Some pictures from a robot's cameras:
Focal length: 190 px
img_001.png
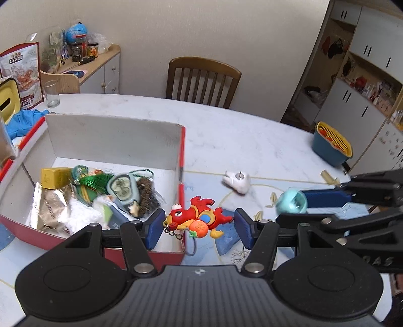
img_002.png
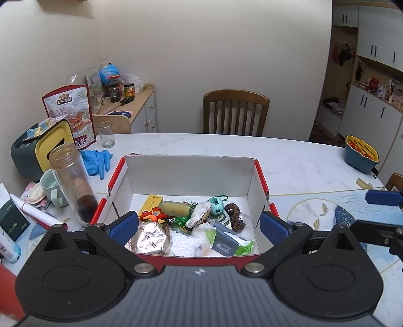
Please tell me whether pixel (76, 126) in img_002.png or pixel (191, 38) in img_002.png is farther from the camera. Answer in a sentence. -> Pixel (191, 38) in img_002.png sits farther back.
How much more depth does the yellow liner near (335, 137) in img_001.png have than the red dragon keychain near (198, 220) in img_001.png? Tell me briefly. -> Roughly 45.3 cm farther from the camera.
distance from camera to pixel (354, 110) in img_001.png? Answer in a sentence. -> I'd say 163.2 cm.
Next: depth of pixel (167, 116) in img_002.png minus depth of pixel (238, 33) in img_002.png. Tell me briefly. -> By about 33.4 cm.
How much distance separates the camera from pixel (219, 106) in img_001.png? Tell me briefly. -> Around 124.7 cm.
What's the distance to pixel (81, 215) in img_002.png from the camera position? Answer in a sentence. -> I'd say 31.6 cm.
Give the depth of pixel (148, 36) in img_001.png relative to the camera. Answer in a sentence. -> I'd estimate 90.7 cm.
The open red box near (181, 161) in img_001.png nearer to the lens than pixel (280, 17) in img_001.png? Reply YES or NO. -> YES
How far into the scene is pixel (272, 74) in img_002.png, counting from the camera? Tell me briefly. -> 112.7 cm, roughly.
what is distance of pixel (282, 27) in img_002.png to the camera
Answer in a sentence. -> Its depth is about 91.2 cm.
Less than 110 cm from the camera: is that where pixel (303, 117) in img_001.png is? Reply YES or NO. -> NO
